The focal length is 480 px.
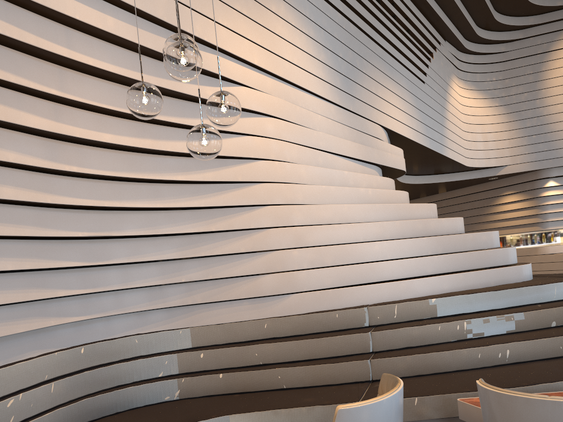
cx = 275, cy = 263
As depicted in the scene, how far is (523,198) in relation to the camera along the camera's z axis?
1073cm

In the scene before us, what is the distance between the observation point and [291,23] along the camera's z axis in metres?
4.28

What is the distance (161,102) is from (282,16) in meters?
2.42

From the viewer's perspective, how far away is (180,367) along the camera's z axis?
12.2ft

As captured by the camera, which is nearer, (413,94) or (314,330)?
(314,330)

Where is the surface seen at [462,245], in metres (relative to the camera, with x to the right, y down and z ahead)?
(1.82, -0.17, 4.71)

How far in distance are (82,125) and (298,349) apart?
7.14 feet

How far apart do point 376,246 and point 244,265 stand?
4.04ft

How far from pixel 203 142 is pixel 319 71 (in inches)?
114

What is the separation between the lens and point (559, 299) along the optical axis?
4358 mm

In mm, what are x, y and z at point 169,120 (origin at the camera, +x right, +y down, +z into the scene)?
(-706, -950, 3222)

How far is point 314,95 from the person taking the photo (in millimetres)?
4575

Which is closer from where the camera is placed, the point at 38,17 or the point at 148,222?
the point at 38,17

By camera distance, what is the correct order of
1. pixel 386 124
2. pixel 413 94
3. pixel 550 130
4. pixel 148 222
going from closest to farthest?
pixel 148 222
pixel 386 124
pixel 413 94
pixel 550 130

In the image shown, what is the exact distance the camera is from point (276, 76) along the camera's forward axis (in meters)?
4.06

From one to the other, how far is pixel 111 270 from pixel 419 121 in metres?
5.57

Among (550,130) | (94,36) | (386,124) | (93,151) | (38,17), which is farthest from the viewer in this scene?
(550,130)

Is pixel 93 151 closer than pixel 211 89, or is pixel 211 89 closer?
pixel 93 151

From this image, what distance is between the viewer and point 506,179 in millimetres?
10874

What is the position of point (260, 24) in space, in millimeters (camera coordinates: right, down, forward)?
(-120, -1909, 3869)

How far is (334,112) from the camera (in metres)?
4.90

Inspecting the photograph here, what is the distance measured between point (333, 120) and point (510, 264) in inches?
89.9

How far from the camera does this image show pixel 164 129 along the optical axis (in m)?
3.27
